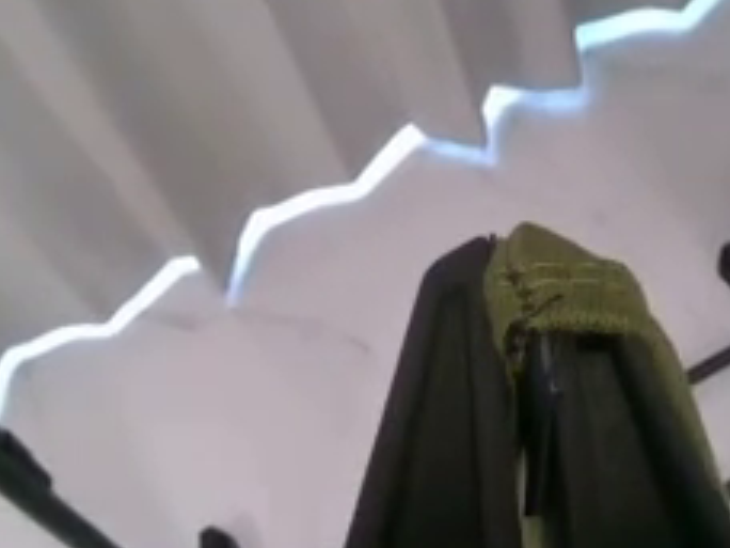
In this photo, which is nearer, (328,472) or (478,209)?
(328,472)

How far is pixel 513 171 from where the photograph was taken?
1496 mm

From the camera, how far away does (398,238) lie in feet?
4.860

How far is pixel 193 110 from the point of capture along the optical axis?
1.393 m

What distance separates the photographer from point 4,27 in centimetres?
121.5

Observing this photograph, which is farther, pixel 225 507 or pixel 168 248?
pixel 168 248

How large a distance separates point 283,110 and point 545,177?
38.0 centimetres

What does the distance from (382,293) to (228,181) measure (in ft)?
0.893

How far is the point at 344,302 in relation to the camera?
143.7 centimetres

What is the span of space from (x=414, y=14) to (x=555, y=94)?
11.20 inches

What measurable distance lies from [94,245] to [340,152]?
371 millimetres

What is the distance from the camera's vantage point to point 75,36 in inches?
48.57

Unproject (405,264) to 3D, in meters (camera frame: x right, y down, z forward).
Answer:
(0.058, -0.012, 1.437)

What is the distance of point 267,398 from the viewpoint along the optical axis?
1373 mm

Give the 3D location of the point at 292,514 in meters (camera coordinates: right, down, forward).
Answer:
(-0.084, 0.290, 1.251)

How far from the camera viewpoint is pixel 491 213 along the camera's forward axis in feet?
4.742

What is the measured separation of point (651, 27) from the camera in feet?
5.185

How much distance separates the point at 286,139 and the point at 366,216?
0.529ft

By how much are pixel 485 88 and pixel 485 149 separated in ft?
0.290

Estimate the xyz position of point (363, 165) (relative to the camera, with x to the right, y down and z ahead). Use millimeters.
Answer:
(1, -160, 1556)

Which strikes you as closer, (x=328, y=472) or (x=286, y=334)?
(x=328, y=472)
